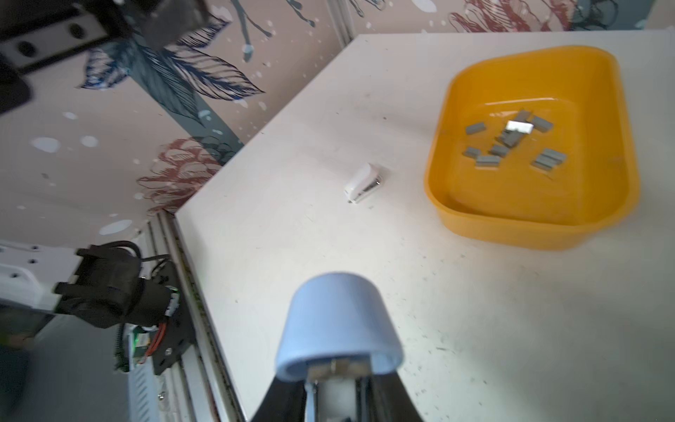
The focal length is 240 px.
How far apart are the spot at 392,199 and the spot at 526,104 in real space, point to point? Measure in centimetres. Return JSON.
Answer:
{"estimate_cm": 22.5}
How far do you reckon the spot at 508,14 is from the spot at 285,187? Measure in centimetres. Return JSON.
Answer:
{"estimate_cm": 52.4}
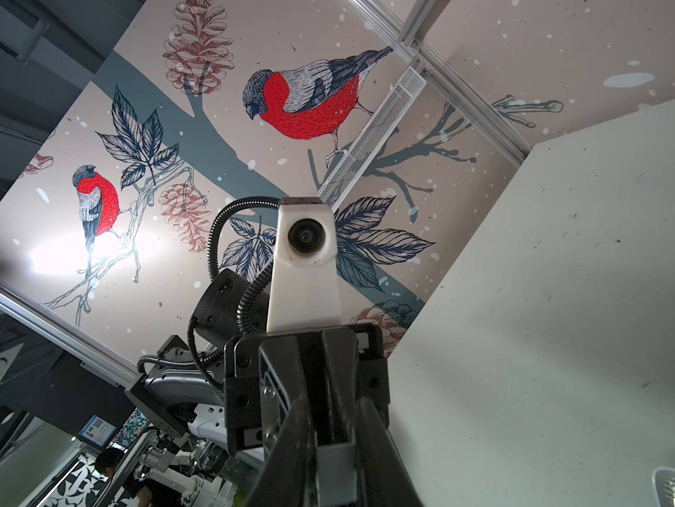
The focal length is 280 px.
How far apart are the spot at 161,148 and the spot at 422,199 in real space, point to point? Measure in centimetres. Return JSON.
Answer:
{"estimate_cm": 66.5}
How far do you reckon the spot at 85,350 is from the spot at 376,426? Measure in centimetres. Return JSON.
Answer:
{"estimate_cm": 86.2}
